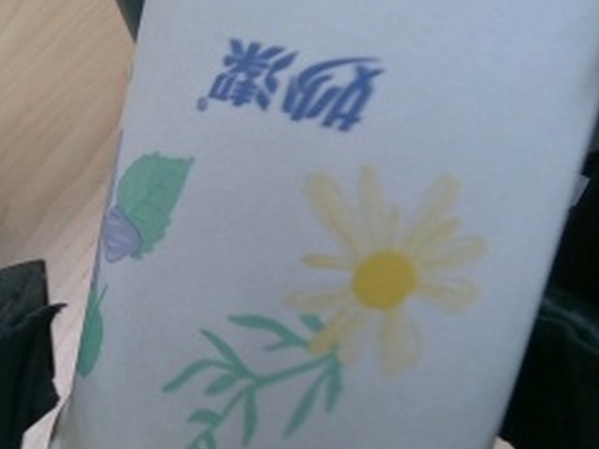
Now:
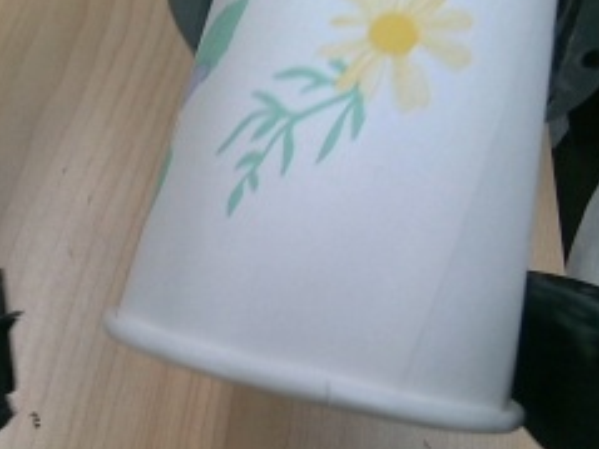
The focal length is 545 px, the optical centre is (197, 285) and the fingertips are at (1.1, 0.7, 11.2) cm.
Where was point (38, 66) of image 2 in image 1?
[65, 158]
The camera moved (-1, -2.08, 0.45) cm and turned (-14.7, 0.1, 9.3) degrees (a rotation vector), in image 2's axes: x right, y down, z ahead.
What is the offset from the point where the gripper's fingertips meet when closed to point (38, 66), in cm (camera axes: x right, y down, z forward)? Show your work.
Same point in image 1: (65, 158)
Lens distortion: small
Corrected for the turn = (65, 158) rotated by (14.7, -0.1, -9.3) degrees = (19, 25)
Disparity in y = 25 - 66 = -41 px
Pixels from centre = 25 - 285 = -260 px
Depth = (focal length * move down - pixels from centre * move ahead) / disparity = (545 * (-2.08) - (-260) * 0.45) / (-41) = (-1133.6 - (-117)) / (-41) = -1016.6 / (-41) = 24.8 cm
Right of the camera = (x - centre x) * depth / focal length = (38 - 197) * 24.8 / 545 = -7.2 cm
Down from the camera = (y - centre y) * depth / focal length = (66 - 285) * 24.8 / 545 = -10.0 cm
Offset = (right, down, depth) - fingertips = (-7.2, -10.0, 24.8) - (1.1, 0.7, 11.2) = (-8.3, -10.7, 13.6) cm
Between the fingers? no
